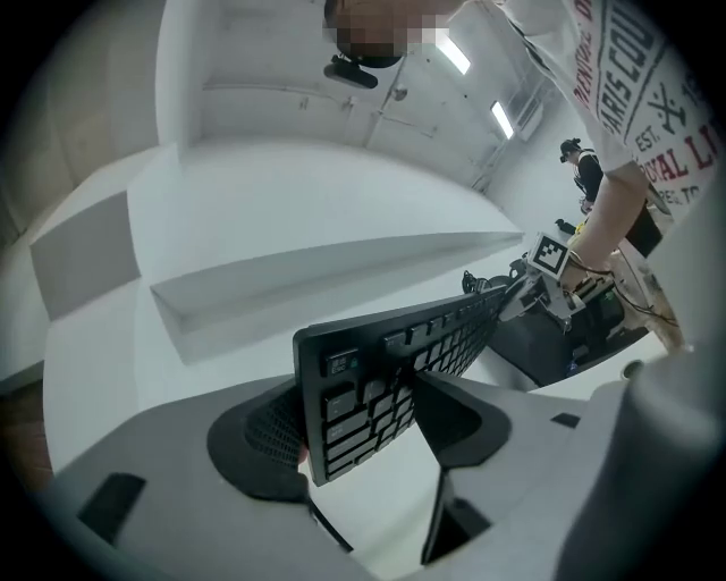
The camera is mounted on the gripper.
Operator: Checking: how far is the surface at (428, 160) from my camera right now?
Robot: roughly 215.2 cm
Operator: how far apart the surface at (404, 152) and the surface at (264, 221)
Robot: roughly 230.5 cm
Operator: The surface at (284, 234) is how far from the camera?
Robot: roughly 45.4 cm
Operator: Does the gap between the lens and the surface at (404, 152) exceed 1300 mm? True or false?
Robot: true
